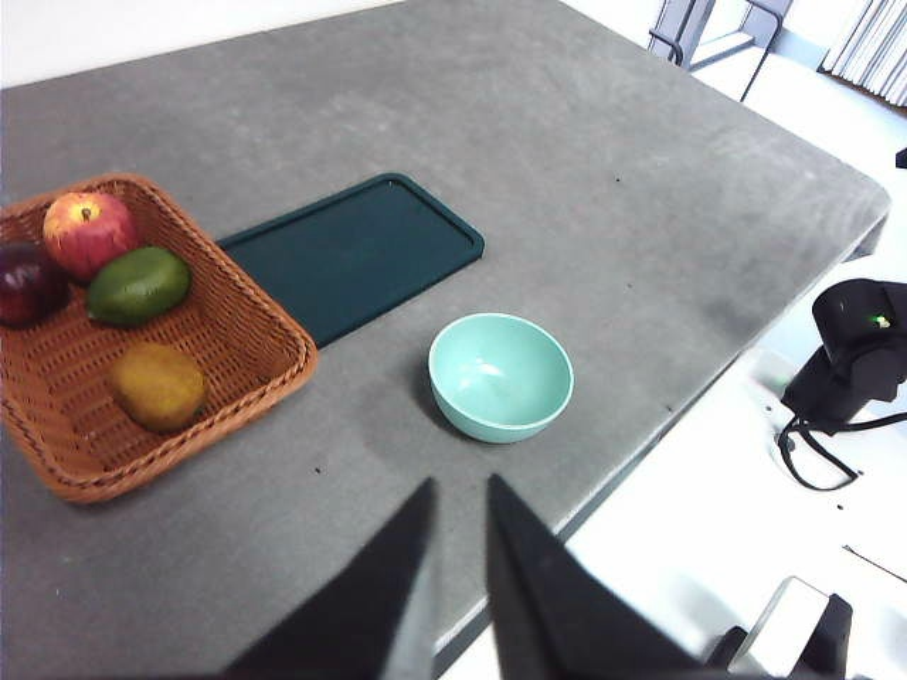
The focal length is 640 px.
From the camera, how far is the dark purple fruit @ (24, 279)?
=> 0.495 m
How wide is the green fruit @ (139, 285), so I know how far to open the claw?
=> 0.054 m
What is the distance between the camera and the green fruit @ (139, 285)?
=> 0.515 m
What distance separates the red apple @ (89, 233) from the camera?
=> 0.519 m
